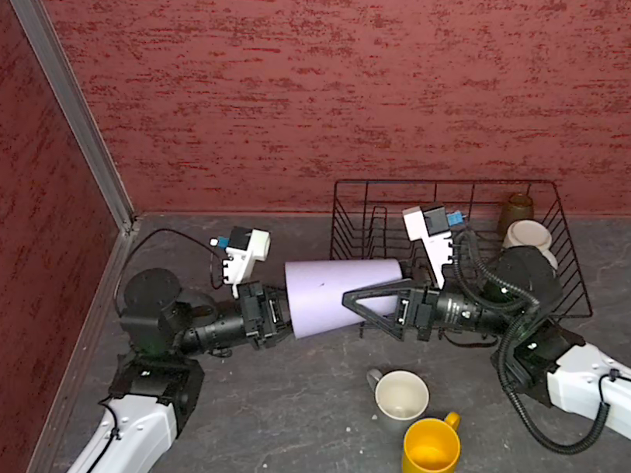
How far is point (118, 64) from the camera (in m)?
1.00
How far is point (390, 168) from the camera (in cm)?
117.5
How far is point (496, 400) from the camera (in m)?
0.97
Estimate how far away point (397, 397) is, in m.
0.91
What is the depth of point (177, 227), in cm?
121.2
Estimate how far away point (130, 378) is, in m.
0.60
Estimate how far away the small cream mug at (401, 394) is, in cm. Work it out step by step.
Real span ≈ 9.1 cm
Opposite edges: (372, 394), (430, 394)
Span in the image = 430 - 372 = 58 px
Focal length ≈ 560 px
Distance from the camera = focal length × real span / span in the image = 560 × 9.1 / 58 = 87.9 cm
